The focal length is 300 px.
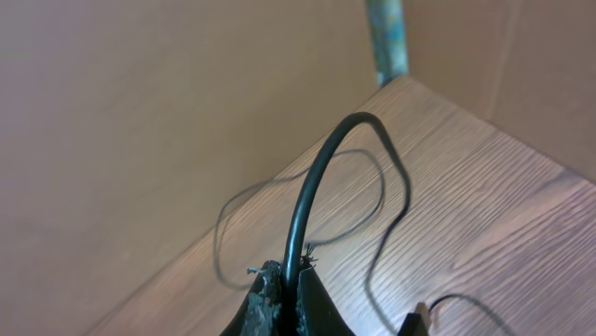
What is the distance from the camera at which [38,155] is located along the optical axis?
0.412m

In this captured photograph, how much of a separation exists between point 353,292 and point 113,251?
0.467 meters

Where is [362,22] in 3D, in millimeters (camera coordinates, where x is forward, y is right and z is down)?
(577, 130, -275)

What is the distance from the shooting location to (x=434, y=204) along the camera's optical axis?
0.553m

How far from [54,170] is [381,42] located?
24.75 inches

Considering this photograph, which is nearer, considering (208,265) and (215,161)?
(215,161)

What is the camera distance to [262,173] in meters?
0.685

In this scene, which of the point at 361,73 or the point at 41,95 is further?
the point at 361,73

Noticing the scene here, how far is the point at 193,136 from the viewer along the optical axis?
53.0 cm

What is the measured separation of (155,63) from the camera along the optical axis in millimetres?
423

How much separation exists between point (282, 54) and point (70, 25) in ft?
0.989

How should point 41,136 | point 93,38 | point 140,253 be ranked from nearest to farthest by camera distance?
point 93,38 < point 41,136 < point 140,253

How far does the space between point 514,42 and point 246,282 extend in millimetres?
615

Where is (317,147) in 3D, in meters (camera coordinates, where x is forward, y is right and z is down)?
(0.710, 0.051, -0.044)

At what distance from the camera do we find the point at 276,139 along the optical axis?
0.645 metres

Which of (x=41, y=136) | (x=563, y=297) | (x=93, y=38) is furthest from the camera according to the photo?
(x=563, y=297)

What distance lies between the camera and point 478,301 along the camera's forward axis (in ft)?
1.508

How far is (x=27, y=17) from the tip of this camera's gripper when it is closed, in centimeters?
42.2

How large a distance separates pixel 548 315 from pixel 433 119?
0.381 m

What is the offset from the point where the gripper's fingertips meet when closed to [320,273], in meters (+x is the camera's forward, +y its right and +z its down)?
(0.474, 0.049, 0.166)

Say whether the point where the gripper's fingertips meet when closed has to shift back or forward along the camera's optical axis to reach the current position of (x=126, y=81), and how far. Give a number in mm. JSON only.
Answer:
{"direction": "forward", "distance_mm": 323}

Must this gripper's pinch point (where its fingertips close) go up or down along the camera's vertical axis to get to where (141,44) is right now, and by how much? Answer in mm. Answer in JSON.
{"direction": "up", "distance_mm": 198}

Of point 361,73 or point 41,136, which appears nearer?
point 41,136

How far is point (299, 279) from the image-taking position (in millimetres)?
80

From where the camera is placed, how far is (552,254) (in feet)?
1.494

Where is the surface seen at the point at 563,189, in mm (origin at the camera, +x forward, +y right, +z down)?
(489, 440, 38)

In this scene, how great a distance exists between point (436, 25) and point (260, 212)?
19.93 inches
